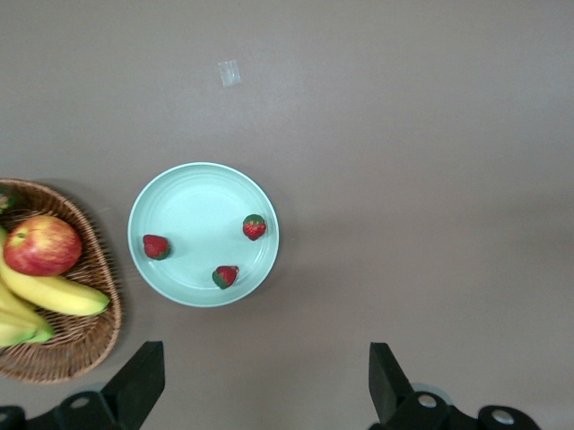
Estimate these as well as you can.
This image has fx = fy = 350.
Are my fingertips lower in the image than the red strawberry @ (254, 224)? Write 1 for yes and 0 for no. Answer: 1
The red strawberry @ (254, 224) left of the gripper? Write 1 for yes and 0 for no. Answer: 1
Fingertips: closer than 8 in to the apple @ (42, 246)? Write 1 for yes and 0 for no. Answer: 0
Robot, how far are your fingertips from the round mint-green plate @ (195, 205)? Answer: roughly 344 mm
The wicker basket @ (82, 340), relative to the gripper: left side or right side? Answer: left
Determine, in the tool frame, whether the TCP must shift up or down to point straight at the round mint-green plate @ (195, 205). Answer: up
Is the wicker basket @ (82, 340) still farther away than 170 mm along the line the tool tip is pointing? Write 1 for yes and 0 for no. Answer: 1
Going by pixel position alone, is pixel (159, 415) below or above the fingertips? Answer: below
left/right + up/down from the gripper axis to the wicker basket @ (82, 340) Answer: 282 mm to the left / 138 mm down
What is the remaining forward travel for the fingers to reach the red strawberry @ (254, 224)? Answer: roughly 298 mm
